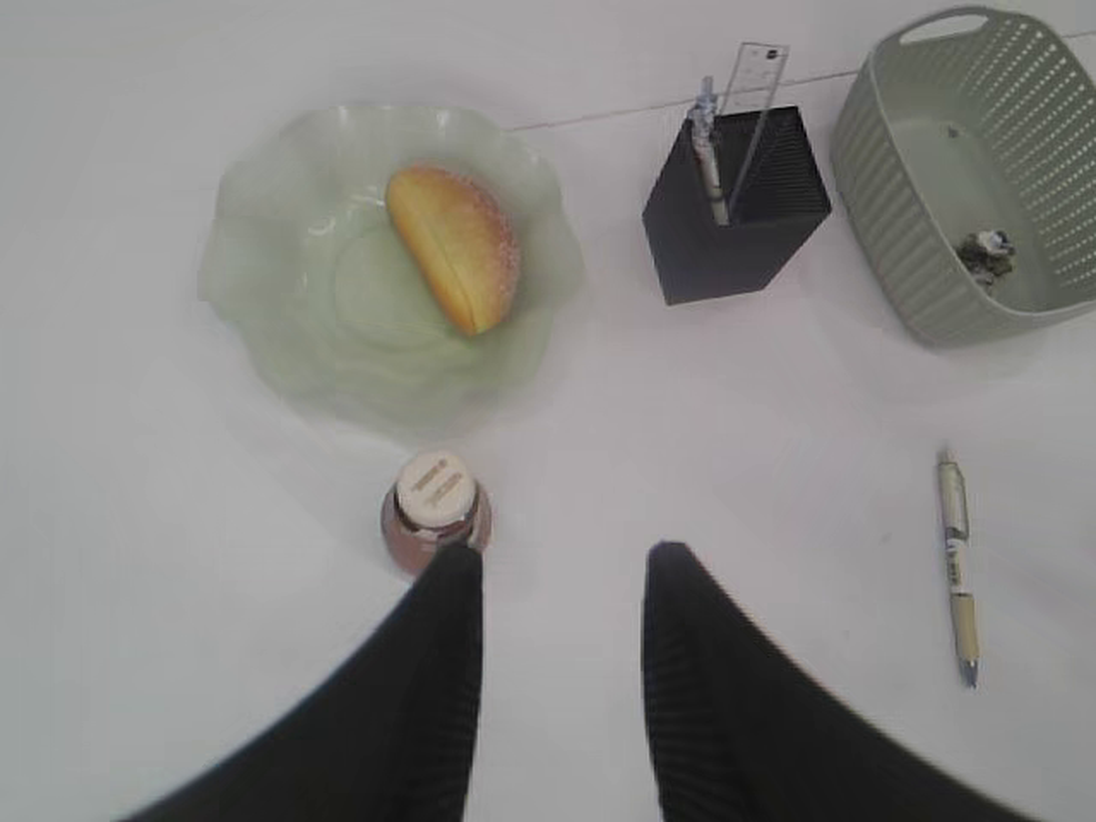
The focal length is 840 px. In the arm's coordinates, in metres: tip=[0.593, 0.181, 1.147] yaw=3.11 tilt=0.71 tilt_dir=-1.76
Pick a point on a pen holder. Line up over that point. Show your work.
Pen holder: pixel (706, 261)
Where the gripper would land: (464, 654)
Gap right in the picture ~ 0.131 m
Gap up in the picture ~ 0.223 m
Picture right, in the arm's axes = (cos(yaw), sin(yaw)) = (cos(3.11), sin(3.11)) = (-1.000, 0.032)
Picture up, in the arm's axes = (-sin(yaw), cos(yaw)) = (-0.032, -1.000)
Move = gap right * picture right + gap up * picture up = 0.131 * (-1.000, 0.032) + 0.223 * (-0.032, -1.000) = (-0.138, -0.219) m
Goal = tip + move = (0.593, 0.181) + (-0.138, -0.219) = (0.455, -0.038) m
Distance to move = sqrt((-0.138)**2 + (-0.219)**2) = 0.259 m
Already lined up (within 0.02 m)? 0.259 >= 0.02, so no
